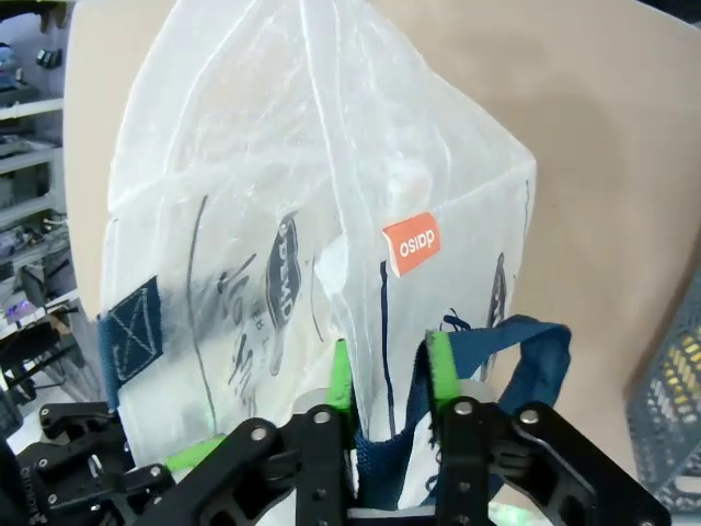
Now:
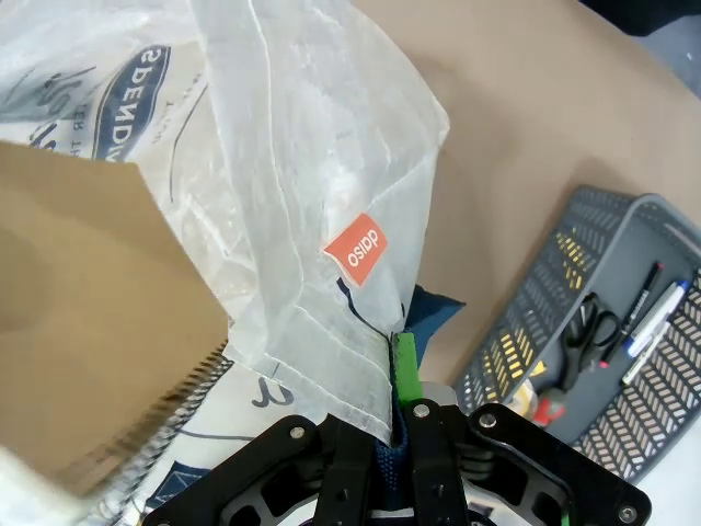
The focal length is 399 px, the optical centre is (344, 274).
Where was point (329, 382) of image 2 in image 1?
on the gripper
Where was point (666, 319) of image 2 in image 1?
out of view
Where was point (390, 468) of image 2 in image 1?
on the gripper
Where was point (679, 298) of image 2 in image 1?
out of view
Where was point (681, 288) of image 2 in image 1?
out of view
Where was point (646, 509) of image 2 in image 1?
on the gripper
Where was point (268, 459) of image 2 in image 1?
on the gripper
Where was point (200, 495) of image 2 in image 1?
on the gripper
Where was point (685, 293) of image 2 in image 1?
out of view
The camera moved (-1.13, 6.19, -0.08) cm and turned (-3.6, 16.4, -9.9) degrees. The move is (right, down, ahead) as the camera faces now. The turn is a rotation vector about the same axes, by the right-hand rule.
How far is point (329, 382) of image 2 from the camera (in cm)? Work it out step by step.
In image 1: it moves with the camera, so can't triangulate
Depth ≈ 9.1 cm
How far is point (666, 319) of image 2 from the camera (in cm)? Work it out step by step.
In image 1: out of view, so can't triangulate
Depth ≈ 31.9 cm
